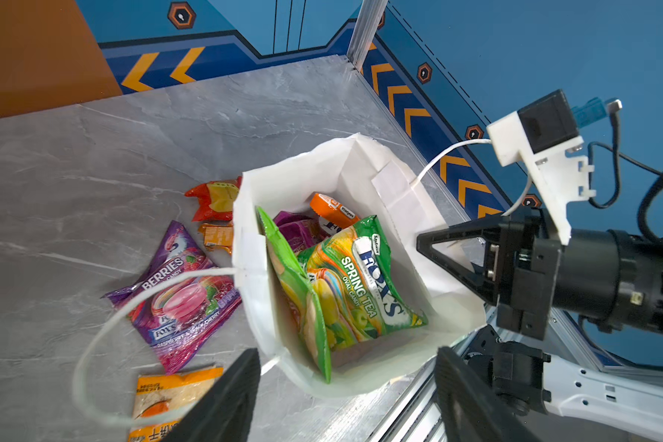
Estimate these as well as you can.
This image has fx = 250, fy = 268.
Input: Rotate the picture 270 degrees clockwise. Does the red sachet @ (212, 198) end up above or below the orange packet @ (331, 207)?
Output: below
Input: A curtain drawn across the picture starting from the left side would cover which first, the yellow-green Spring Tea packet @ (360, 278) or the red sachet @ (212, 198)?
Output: the red sachet
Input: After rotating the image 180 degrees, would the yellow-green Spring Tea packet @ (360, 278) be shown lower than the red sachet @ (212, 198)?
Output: no
